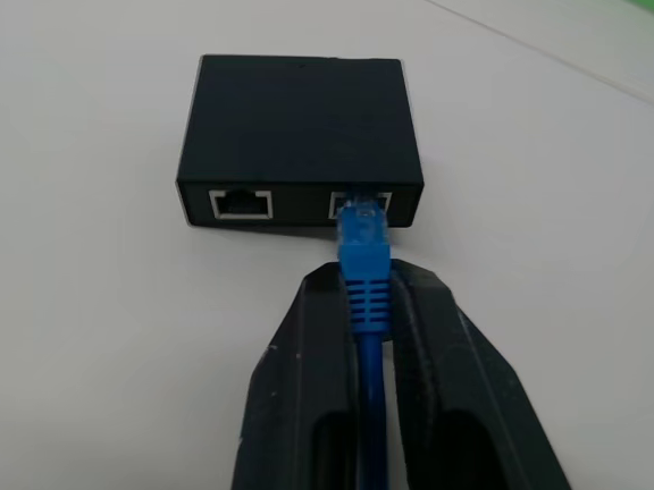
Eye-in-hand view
quick q: the spot at (224, 95) under 2 inches from the cam?

no

Now determine: the spot at (245, 141) or the spot at (437, 352), which is farther from the camera?

the spot at (245, 141)

Along the viewing direction, how far away is the spot at (366, 171)? Answer in inches. Don't use digits.

four inches

Quick one: depth of the spot at (229, 231)? Answer in inches. Don't use digits.

five inches

Can you tell how far the spot at (210, 59) is from the camera? Answer in inches. Don't use digits.

four inches

How far back from the lens is the spot at (262, 200)? Answer in inches. Don't use digits.

four inches

